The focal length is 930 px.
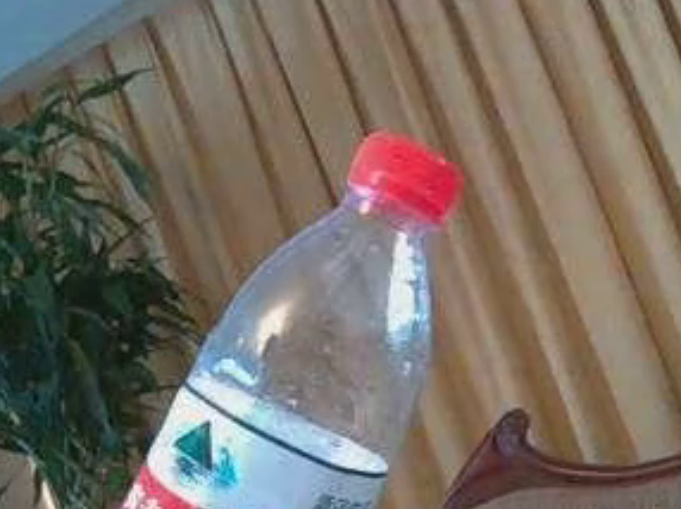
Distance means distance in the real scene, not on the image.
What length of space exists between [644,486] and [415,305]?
167.6 centimetres

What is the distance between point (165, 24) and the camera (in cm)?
291.5

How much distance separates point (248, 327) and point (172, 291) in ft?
7.08

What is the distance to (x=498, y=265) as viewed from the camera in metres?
2.46

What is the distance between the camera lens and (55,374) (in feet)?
7.05

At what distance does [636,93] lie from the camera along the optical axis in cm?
229.1

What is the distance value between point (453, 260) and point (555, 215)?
0.29 meters

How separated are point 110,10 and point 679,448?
1965 millimetres

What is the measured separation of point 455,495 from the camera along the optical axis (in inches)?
76.75

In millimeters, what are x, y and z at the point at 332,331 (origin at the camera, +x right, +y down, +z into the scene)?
(-2, 21, 255)

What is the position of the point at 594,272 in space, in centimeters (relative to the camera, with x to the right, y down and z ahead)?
(64.9, 4.7, 234.8)

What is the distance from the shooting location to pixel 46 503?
3.05 meters

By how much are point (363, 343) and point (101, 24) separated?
2.81 m

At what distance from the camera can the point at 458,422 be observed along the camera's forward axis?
8.321ft

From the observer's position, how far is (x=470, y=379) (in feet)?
8.26

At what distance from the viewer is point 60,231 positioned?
2331mm

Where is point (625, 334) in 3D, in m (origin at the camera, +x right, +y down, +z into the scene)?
(0.722, 0.203, 2.315)

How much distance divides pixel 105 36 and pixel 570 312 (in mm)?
1672
